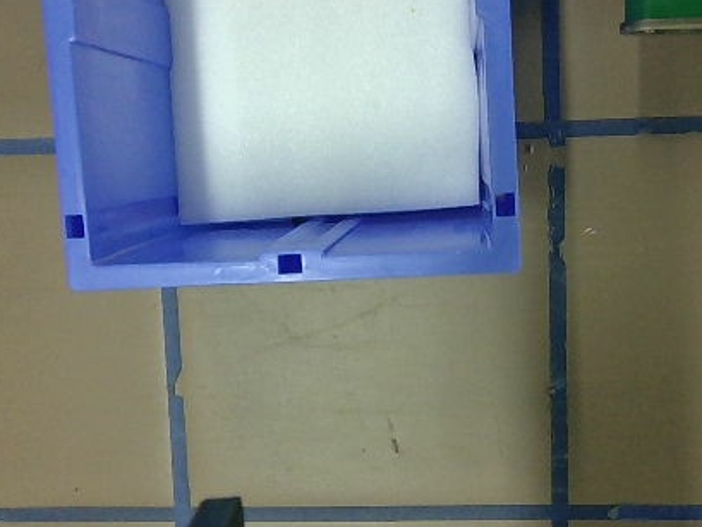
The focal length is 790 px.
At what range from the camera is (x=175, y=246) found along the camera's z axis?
0.41m

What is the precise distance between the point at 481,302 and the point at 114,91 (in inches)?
9.34

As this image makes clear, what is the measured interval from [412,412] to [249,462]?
0.360 feet

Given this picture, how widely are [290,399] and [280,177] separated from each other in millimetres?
145

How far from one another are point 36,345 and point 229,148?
191mm

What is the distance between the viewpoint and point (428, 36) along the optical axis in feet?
1.40

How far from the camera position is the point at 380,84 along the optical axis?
434 millimetres

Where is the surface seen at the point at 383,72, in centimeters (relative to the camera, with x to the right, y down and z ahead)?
(1.8, -10.5, 43.3)

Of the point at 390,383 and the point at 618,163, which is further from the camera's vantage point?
the point at 390,383

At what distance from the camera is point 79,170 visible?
36.1 cm

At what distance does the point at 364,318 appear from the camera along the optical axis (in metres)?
0.49

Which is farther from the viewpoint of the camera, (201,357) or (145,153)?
(201,357)

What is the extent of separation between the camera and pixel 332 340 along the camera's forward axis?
497 mm

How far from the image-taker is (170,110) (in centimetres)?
45.1

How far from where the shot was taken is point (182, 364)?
1.689ft

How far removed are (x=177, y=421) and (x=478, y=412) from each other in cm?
19.0

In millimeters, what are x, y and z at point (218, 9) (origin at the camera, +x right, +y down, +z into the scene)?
(-73, -140, 440)

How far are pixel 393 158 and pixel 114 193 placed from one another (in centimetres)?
14.7

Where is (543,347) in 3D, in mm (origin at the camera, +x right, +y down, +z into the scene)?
(117, 51, 477)

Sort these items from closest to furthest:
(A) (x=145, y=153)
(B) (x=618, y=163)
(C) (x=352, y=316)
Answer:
(A) (x=145, y=153) → (B) (x=618, y=163) → (C) (x=352, y=316)

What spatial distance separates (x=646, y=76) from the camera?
1.452 ft

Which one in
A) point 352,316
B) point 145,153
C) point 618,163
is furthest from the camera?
point 352,316
